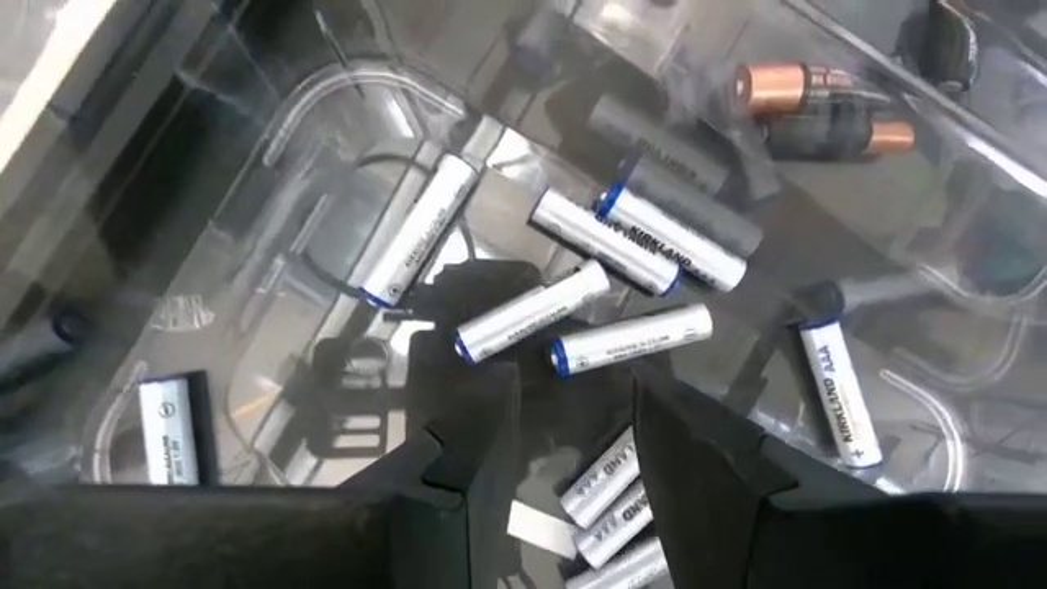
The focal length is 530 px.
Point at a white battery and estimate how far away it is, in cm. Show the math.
Position in the image: (547, 303)
Endpoints: (457, 350), (606, 273)
Size in the image = √((606 - 457)² + (350 - 273)²) = 168 px
Physical size ≈ 4.4 cm
Distance from the camera = focal length × physical size / size in the image = 530 × 4.4 / 168 = 13.9 cm
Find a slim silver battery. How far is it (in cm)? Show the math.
Position in the image: (561, 218)
Endpoints: (537, 203), (675, 285)
Size in the image = √((675 - 537)² + (285 - 203)²) = 161 px
Physical size ≈ 4.3 cm
Distance from the camera = focal length × physical size / size in the image = 530 × 4.3 / 161 = 14.2 cm
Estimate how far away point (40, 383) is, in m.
0.142
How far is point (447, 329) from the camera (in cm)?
15.1
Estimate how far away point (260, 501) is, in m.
0.035
